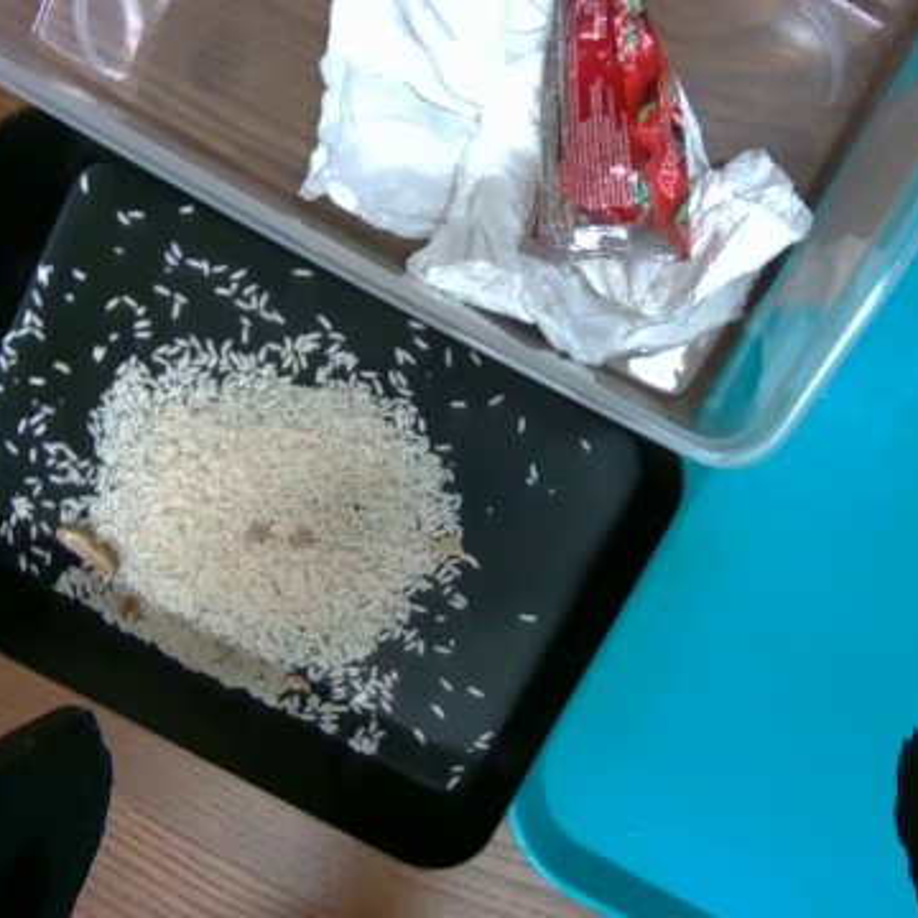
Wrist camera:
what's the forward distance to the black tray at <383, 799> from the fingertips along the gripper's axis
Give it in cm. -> about 16.7 centimeters
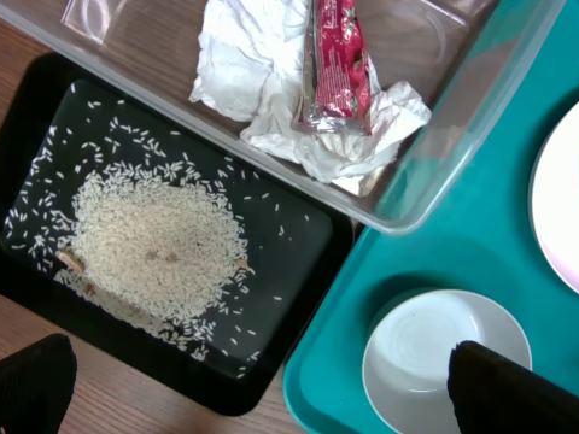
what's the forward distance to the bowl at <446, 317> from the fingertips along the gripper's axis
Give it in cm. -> about 18.3 centimeters
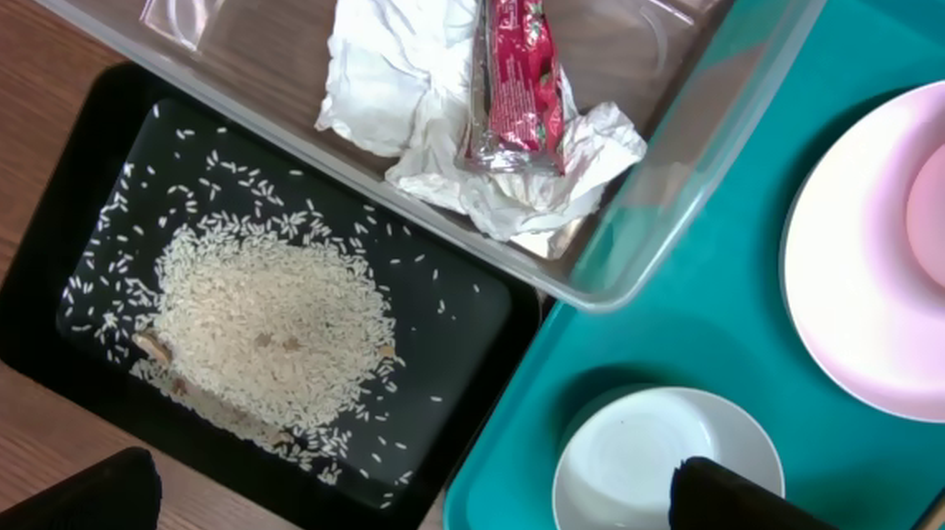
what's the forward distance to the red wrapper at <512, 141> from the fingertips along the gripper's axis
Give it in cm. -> about 19.2 centimeters
